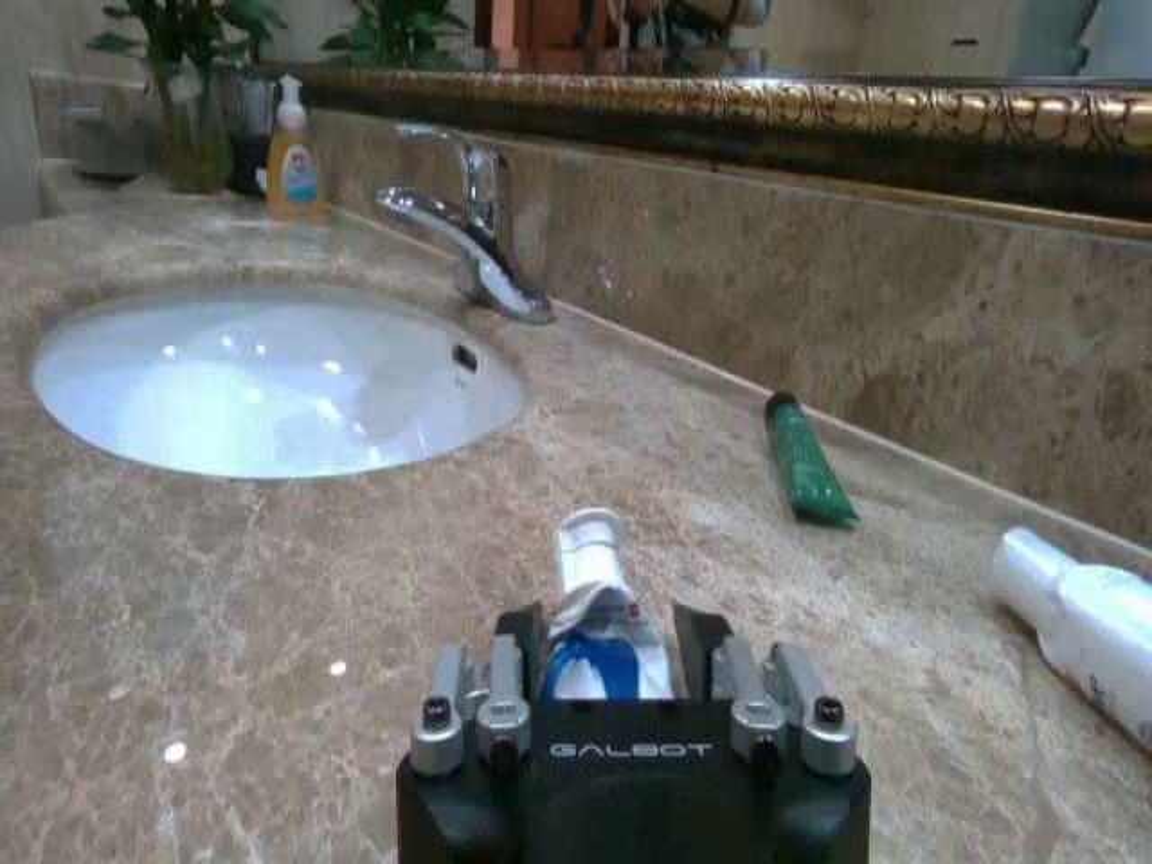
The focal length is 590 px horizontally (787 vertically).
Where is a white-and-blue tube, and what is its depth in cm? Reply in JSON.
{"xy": [593, 621], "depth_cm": 19.5}
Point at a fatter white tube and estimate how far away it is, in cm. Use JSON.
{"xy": [1084, 627], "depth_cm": 22.0}
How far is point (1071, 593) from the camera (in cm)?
22.8
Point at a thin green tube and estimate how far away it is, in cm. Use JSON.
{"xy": [805, 463], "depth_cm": 33.5}
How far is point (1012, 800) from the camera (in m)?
0.187
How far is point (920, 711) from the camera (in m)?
0.213
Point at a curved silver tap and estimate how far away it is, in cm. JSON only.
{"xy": [463, 222], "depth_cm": 56.5}
